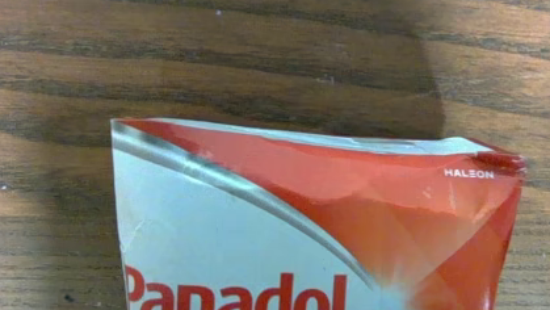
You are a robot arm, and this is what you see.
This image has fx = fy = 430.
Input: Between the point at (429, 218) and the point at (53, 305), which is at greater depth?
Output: The point at (53, 305).
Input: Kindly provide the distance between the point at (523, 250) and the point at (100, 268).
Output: 107 millimeters.
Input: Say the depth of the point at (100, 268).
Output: 101 millimeters.
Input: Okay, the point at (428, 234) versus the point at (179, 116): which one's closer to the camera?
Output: The point at (428, 234).
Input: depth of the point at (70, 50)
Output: 99 millimeters.
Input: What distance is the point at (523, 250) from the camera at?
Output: 108 millimeters.
